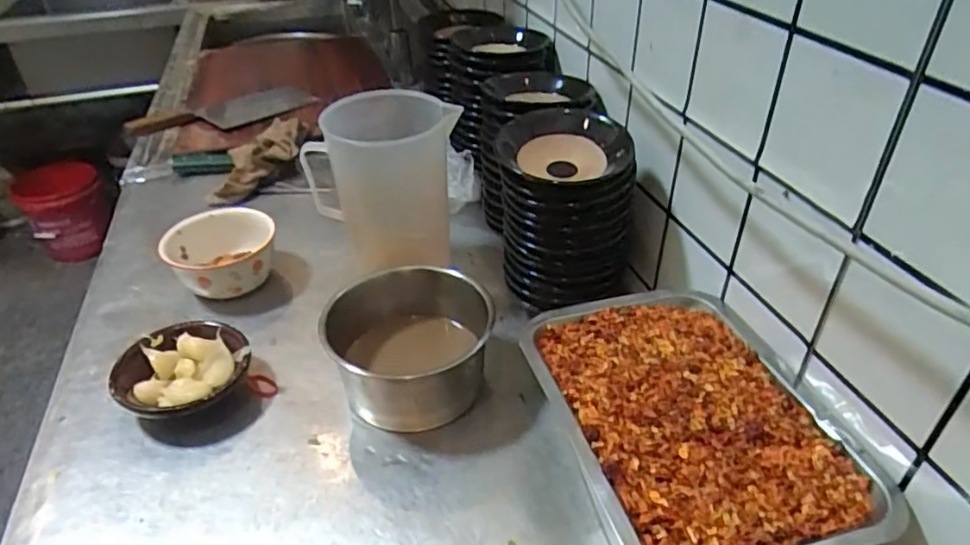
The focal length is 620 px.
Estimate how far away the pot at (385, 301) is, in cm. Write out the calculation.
Edges: (317, 324), (494, 324)
Physical size ≈ 16.9 cm
Apparent size = 494 − 317 = 177 px
Distance from the camera = focal length × physical size ÷ apparent size = 620 × 16.9 ÷ 177 = 59.2 cm
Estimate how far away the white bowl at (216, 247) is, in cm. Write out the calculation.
Edges: (157, 251), (273, 251)
Physical size ≈ 13.9 cm
Apparent size = 273 − 157 = 116 px
Distance from the camera = focal length × physical size ÷ apparent size = 620 × 13.9 ÷ 116 = 74.3 cm
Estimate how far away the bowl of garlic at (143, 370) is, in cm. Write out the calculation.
Edges: (108, 392), (249, 345)
Physical size ≈ 14.2 cm
Apparent size = √((249 − 108)² + (392 − 345)²) = 149 px
Distance from the camera = focal length × physical size ÷ apparent size = 620 × 14.2 ÷ 149 = 59.1 cm
